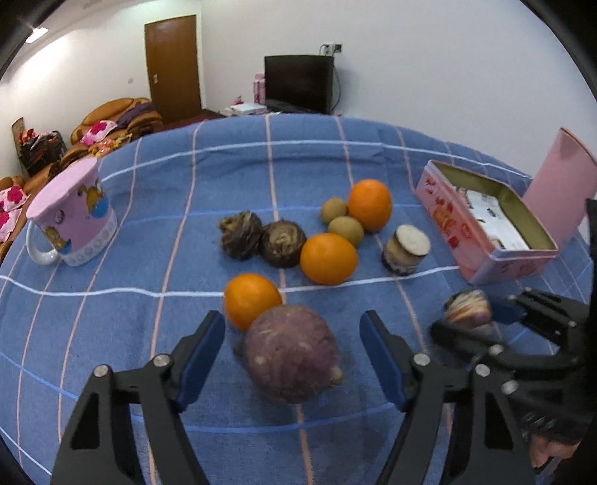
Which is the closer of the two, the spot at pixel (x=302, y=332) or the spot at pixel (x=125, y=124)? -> the spot at pixel (x=302, y=332)
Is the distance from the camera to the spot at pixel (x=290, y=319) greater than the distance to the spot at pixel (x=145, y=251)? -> no
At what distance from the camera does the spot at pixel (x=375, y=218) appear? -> 18.2 centimeters
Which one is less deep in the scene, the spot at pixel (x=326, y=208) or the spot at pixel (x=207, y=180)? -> the spot at pixel (x=326, y=208)
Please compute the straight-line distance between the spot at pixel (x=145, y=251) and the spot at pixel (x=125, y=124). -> 326.9 centimeters
